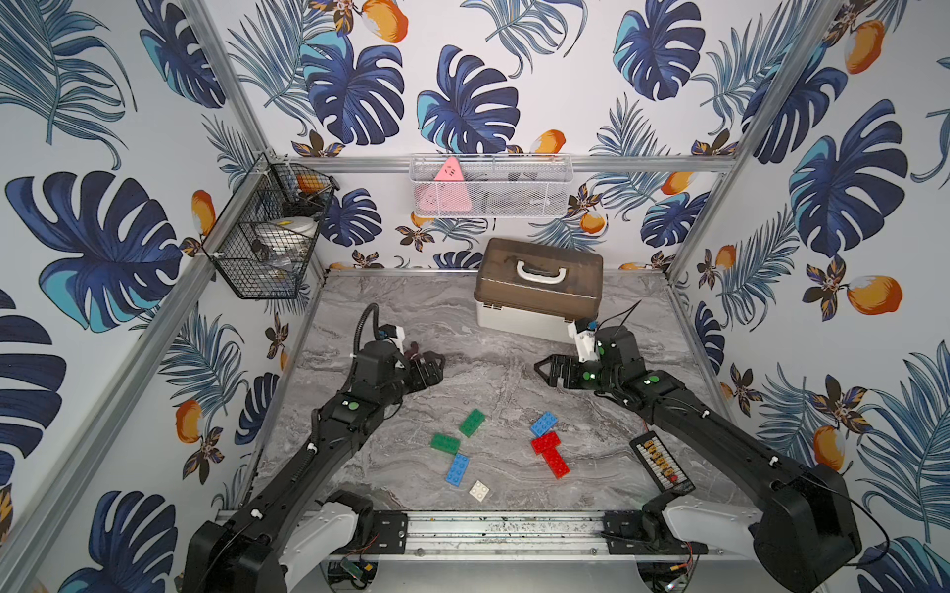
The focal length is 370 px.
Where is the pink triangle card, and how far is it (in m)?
(444, 194), 0.890 m
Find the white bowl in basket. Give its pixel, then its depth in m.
(307, 225), 0.851 m
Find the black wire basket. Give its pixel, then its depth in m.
(263, 245), 0.838 m
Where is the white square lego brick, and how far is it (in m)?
(479, 490), 0.801 m
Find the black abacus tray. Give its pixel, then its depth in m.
(652, 451), 0.850 m
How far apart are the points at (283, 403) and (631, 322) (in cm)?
100.2
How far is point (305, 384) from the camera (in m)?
0.99
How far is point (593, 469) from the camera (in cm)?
84.7
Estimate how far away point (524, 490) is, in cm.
81.6
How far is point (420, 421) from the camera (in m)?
0.91
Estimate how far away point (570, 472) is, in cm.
83.9
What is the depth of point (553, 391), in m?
0.97
